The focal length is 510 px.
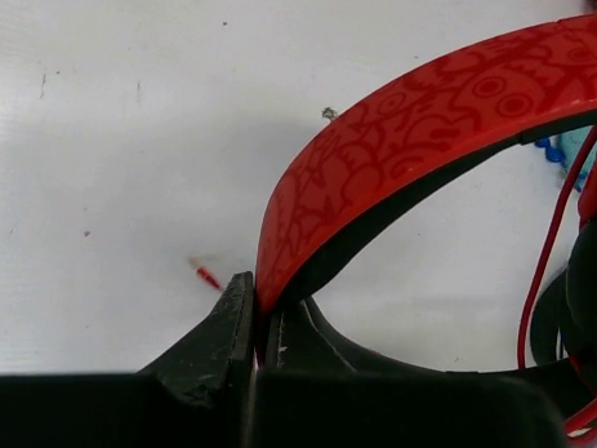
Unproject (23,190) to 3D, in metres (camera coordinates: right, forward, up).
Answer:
(-0.189, 0.343, 0.023)

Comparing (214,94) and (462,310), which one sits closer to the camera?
(214,94)

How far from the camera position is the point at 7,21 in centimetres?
32.6

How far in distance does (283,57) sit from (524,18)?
0.311 metres

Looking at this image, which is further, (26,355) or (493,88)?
(26,355)

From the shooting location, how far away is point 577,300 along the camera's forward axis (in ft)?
0.585

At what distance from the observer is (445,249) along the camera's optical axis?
1.812ft

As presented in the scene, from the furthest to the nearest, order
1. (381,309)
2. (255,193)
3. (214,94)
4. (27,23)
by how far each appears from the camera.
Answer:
(381,309), (255,193), (214,94), (27,23)

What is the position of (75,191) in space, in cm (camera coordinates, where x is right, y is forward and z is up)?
(-16.0, 35.9, 2.3)

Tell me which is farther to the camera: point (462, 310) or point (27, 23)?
point (462, 310)

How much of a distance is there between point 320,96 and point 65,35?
0.687 ft

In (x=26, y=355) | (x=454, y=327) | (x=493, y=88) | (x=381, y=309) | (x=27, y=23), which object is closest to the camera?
(x=493, y=88)

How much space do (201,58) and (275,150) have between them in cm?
9.5

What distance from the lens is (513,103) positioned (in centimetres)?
9.2

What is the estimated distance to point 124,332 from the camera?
0.390m

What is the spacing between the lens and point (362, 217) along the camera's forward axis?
101mm

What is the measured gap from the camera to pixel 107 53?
14.14 inches

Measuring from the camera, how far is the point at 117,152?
14.60 inches

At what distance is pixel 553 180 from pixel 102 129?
1.737ft

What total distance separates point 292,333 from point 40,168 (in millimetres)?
311

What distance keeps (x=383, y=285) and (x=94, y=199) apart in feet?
0.948

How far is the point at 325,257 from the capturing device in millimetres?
110

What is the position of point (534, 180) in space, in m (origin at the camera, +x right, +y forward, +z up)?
(0.283, 0.611, 0.052)
